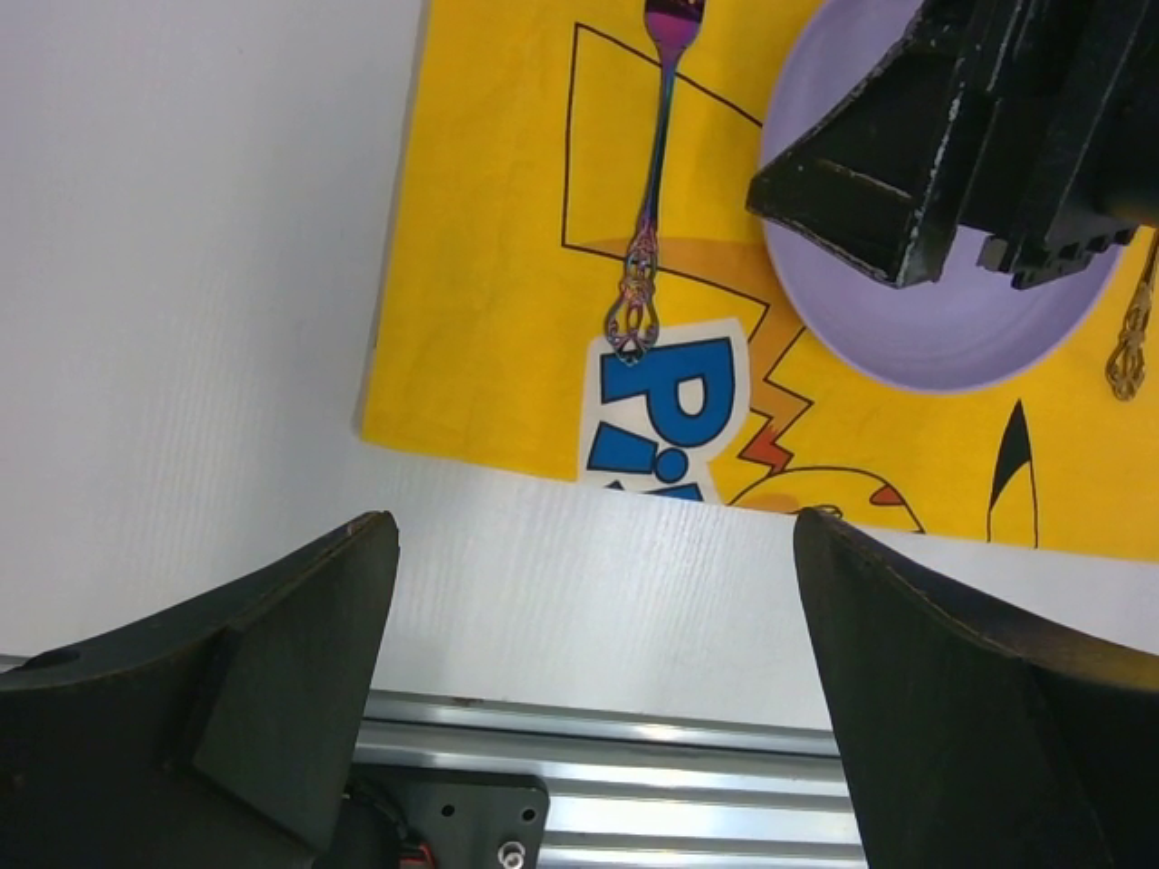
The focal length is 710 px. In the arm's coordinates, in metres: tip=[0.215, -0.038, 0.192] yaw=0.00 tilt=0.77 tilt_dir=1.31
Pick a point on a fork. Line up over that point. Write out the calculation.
Fork: pixel (674, 44)
Spot straight below the gripper: (504, 427)
Error right in the picture ~ 0.077 m
Error up in the picture ~ 0.167 m
Picture right, in the arm's axes = (cos(yaw), sin(yaw)) = (cos(0.00), sin(0.00)) = (1.000, 0.000)
Picture up, in the arm's axes = (-sin(yaw), cos(yaw)) = (0.000, 1.000)
Move = error right * picture right + error up * picture up = 0.077 * (1.000, 0.000) + 0.167 * (0.000, 1.000) = (0.077, 0.167) m
Goal = tip + move = (0.215, -0.038) + (0.077, 0.167) = (0.292, 0.129) m
Length of the move = sqrt(0.077**2 + 0.167**2) = 0.184 m
Lined up already (within 0.02 m)? 0.184 >= 0.02, so no
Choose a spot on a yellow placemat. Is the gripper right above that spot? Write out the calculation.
Yellow placemat: pixel (743, 415)
Spot straight below the gripper: (504, 427)
Error right in the picture ~ 0.116 m
Error up in the picture ~ 0.001 m
Picture right, in the arm's axes = (cos(yaw), sin(yaw)) = (cos(0.00), sin(0.00)) = (1.000, 0.000)
Picture up, in the arm's axes = (-sin(yaw), cos(yaw)) = (0.000, 1.000)
Move = error right * picture right + error up * picture up = 0.116 * (1.000, 0.000) + 0.001 * (0.000, 1.000) = (0.116, 0.001) m
Goal = tip + move = (0.215, -0.038) + (0.116, 0.001) = (0.331, -0.037) m
Length of the move = sqrt(0.116**2 + 0.001**2) = 0.116 m
Lined up (within 0.02 m)? 0.116 >= 0.02, so no
